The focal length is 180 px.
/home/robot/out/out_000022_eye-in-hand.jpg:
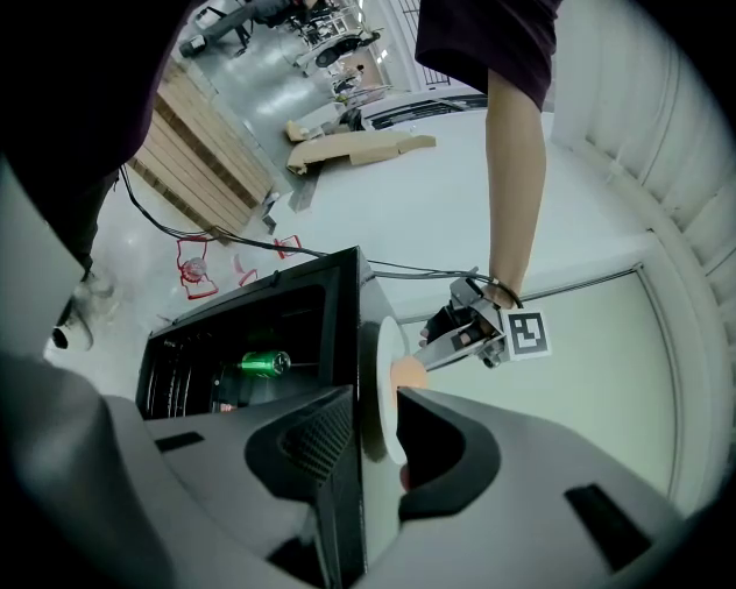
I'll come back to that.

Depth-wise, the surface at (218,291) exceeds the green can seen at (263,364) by 14.3 centimeters.
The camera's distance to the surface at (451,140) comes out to 110.6 centimeters.
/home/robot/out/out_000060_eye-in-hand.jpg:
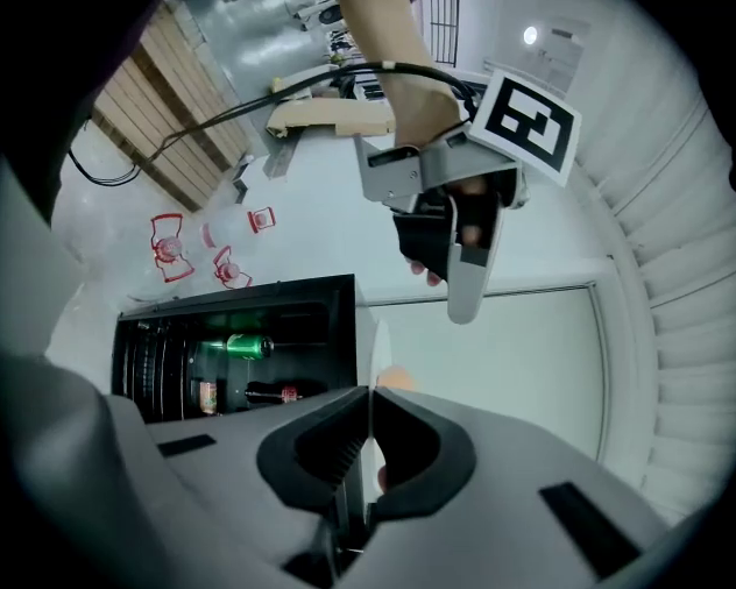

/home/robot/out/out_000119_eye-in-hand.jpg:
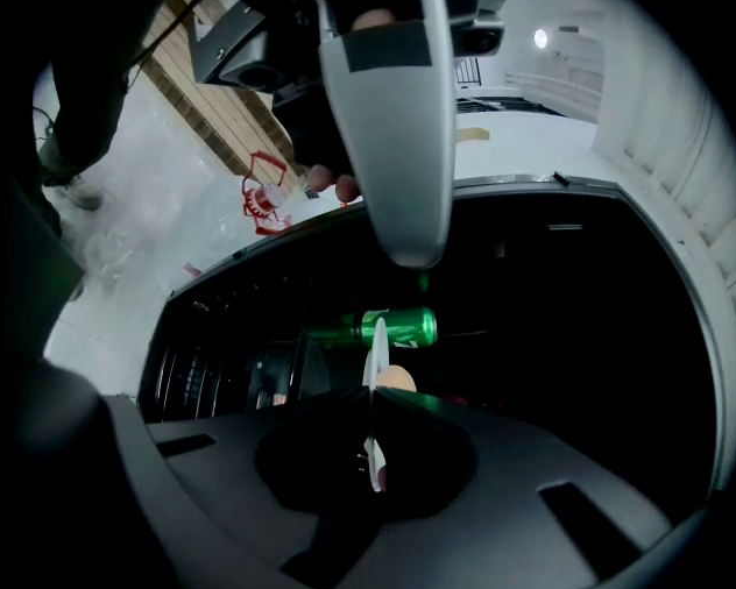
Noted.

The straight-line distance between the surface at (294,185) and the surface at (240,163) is 39.5 centimeters.
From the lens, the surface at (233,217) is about 33.1 centimeters away.
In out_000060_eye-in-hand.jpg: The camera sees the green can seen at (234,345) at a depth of 36.1 centimeters.
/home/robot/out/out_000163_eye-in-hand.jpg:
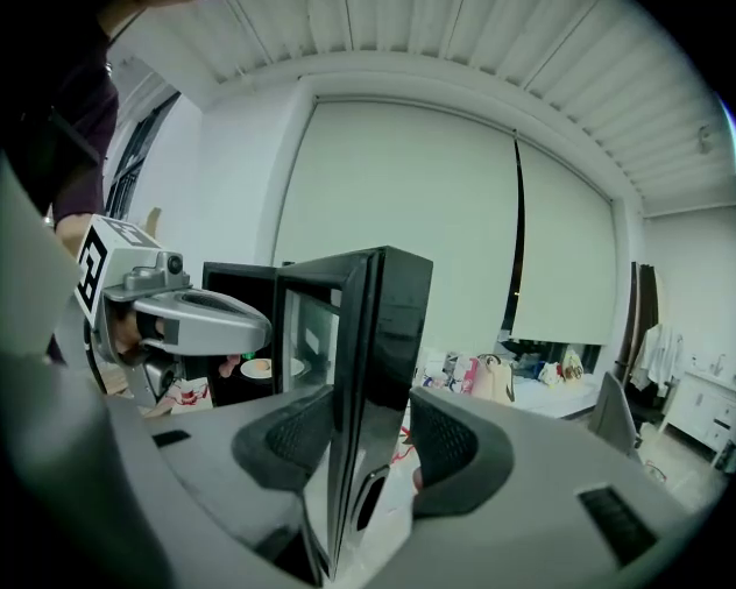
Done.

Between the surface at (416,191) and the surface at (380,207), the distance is 27.5 centimeters.
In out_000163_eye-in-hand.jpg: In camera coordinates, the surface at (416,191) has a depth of 106.2 centimeters.
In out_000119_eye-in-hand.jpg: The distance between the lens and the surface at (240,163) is 66.0 centimeters.
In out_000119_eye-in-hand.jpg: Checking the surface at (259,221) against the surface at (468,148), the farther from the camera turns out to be the surface at (468,148).
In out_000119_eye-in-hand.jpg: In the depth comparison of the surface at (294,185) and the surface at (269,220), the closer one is the surface at (269,220).
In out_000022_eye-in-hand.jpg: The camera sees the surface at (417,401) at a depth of 7.9 centimeters.
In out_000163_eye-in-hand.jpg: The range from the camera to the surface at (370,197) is 107.4 centimeters.
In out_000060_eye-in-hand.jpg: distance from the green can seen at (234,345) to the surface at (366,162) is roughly 46.2 centimeters
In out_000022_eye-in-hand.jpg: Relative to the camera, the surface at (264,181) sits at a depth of 110.5 centimeters.
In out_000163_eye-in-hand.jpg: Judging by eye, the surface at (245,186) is 91.2 centimeters from the camera.
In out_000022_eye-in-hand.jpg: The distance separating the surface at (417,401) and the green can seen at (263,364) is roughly 35.9 centimeters.
